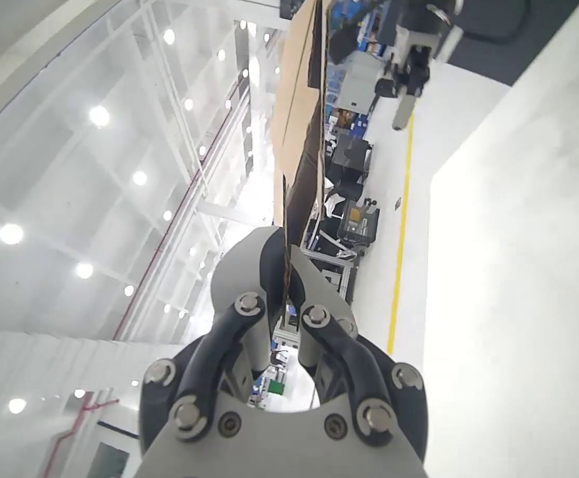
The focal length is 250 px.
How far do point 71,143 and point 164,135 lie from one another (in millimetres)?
2099

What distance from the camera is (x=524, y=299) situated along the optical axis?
32.1 cm

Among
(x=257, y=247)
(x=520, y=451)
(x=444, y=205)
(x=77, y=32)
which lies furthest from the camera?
(x=77, y=32)

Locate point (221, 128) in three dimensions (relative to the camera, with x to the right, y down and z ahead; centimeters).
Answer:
(-211.3, -340.8, 776.4)

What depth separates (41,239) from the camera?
4.256 meters

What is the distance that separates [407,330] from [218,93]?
7979 mm

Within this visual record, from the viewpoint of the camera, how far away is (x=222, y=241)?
8.519 m

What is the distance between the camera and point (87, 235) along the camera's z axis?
16.432ft

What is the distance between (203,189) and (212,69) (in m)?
3.296

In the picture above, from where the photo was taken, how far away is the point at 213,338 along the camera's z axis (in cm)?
7.8

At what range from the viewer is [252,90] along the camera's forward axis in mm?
7521

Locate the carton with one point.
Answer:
[298,108]

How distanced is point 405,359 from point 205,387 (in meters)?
1.977

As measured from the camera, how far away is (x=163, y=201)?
21.418 ft

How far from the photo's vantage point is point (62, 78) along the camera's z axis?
152.70 inches

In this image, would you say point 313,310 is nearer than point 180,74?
Yes

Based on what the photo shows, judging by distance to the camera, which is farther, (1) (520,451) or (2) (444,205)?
(2) (444,205)

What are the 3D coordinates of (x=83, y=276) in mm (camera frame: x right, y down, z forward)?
(-4477, 802, 5103)
